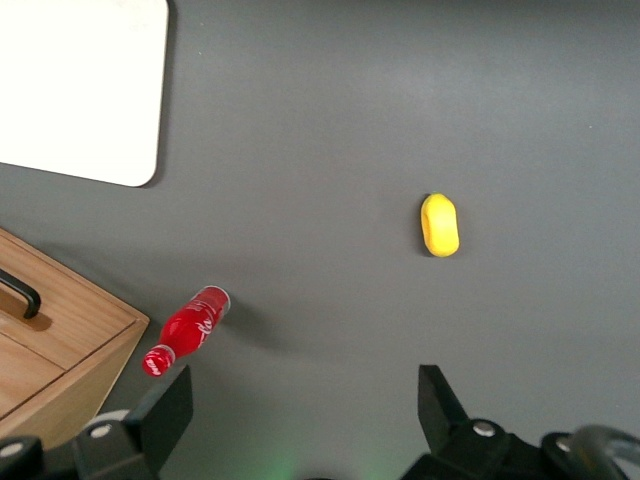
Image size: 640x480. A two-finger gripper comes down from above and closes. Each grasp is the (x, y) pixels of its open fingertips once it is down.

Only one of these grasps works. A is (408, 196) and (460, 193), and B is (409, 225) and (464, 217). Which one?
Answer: B

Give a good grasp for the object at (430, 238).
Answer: [[415, 227], [459, 221]]

